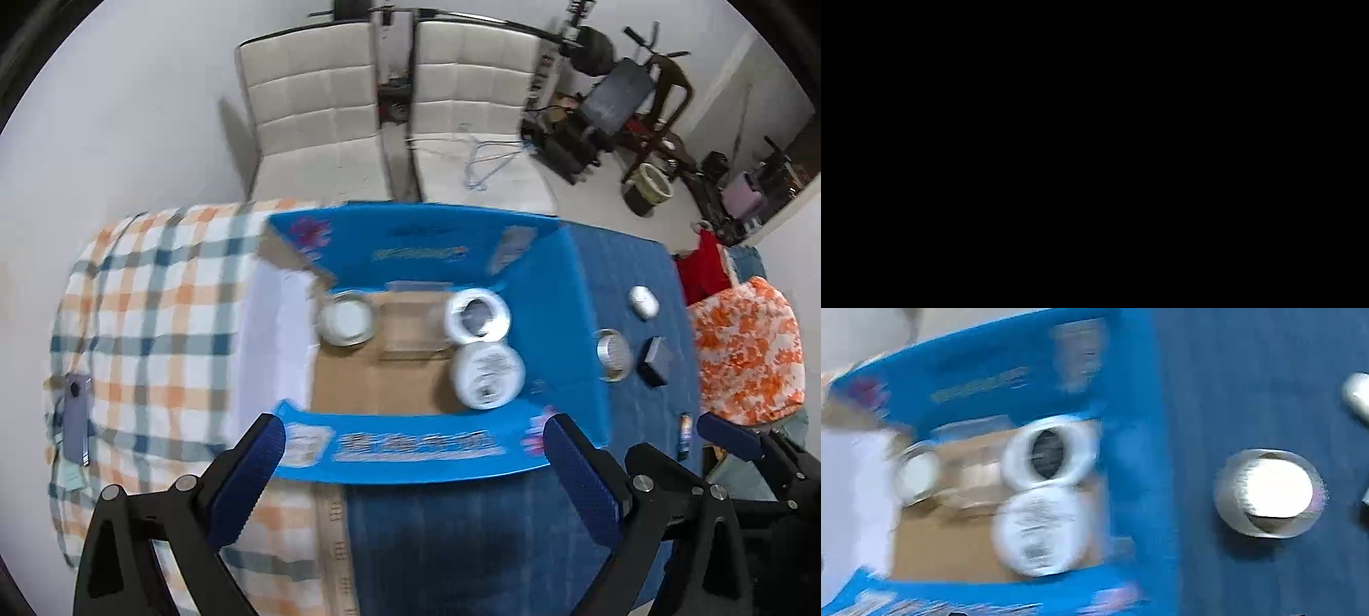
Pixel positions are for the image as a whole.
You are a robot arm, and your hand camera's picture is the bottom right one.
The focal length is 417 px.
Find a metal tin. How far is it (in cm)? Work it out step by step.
Position in the image: (1270, 491)
Opposite edges: (1268, 539), (1272, 450)
Apparent span = √((1272 − 1268)² + (539 − 450)²) = 89 px
Real span ≈ 6.6 cm
Distance from the camera = focal length × real span ÷ apparent span = 417 × 6.6 ÷ 89 = 30.9 cm
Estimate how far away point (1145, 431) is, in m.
0.26
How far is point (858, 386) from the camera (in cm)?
33.7
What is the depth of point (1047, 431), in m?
0.35
